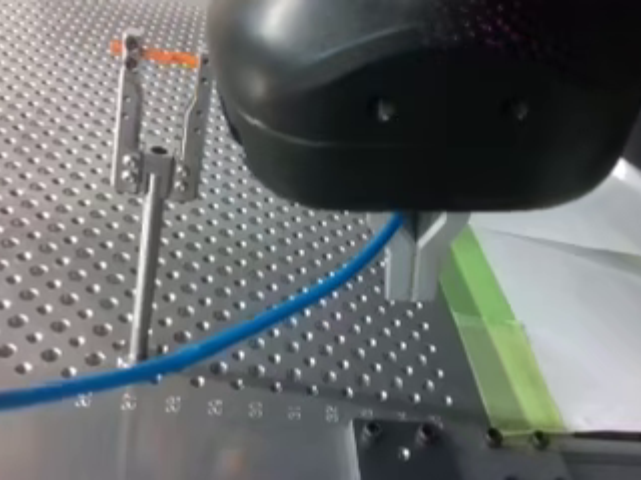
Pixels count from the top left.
Out of the surface at (x=619, y=269) and the thin post seen at (x=145, y=271), which is closer in?

The thin post seen at (x=145, y=271) is closest.

How far is the thin post seen at (x=145, y=271) located from the forked clip seen at (x=161, y=167)?

I'd say 55 mm.

Tell me the distance between the surface at (x=597, y=327) and the surface at (x=125, y=121).

Just about 367 mm.

